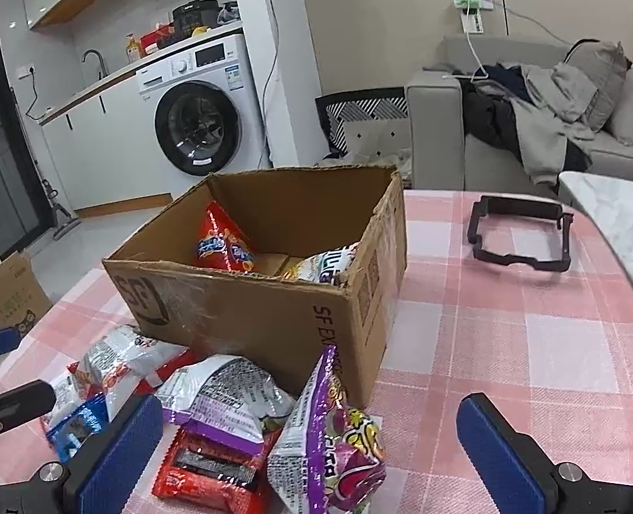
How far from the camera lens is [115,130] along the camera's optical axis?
6.540 ft

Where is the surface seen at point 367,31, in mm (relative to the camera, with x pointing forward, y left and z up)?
(1822, -307, 1368)

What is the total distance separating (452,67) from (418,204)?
5.343ft

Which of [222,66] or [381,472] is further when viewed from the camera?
[222,66]

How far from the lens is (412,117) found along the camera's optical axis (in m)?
1.275

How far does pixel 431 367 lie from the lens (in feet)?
0.862

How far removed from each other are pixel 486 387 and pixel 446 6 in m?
2.155

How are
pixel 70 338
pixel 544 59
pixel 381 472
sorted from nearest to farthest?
pixel 381 472 < pixel 70 338 < pixel 544 59

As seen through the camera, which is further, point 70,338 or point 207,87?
point 207,87

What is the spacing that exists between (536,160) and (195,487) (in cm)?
136.0

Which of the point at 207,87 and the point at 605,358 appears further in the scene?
the point at 207,87

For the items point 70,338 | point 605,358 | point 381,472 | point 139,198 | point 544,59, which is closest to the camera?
point 381,472

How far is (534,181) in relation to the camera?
44.33 inches

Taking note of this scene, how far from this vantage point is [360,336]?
0.198 meters

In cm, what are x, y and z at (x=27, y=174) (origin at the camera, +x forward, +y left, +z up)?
(215.8, 233.7, 75.6)

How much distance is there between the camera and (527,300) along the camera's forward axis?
30.4 centimetres

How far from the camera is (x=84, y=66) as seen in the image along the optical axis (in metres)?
2.323

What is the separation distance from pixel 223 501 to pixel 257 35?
181.7 centimetres

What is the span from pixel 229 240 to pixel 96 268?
1.086ft

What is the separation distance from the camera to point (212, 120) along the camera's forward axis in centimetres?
178.1

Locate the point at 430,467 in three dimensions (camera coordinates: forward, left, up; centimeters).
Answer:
(19.2, -7.5, -13.3)

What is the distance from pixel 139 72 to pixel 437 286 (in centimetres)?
207.9

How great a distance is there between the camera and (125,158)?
209.7 centimetres
